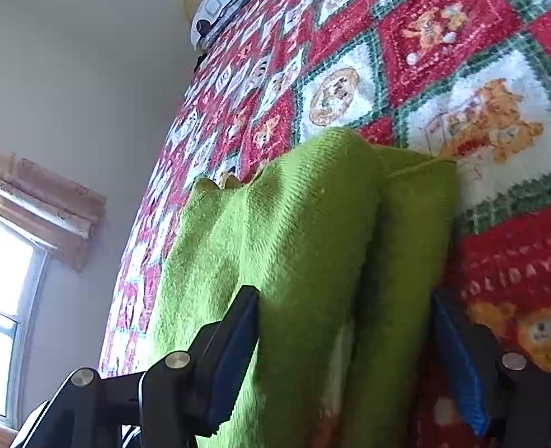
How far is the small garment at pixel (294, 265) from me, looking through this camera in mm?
Approx. 110 millimeters
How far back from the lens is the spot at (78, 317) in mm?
Approx. 1557 millimeters
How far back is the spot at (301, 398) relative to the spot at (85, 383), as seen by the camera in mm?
Approx. 27 millimeters
